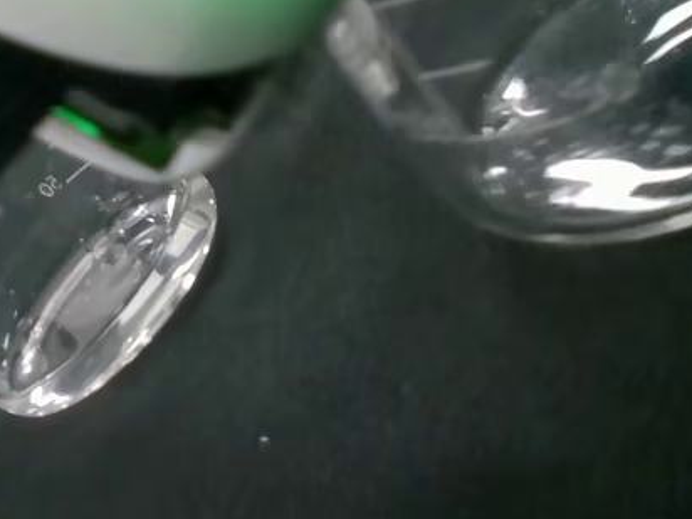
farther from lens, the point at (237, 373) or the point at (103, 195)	The point at (103, 195).
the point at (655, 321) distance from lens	107 mm.
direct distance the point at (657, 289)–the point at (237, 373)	71 mm.
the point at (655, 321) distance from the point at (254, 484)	58 mm.
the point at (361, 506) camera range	119 mm.
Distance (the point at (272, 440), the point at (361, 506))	25 mm.
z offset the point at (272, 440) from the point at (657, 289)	31 mm.
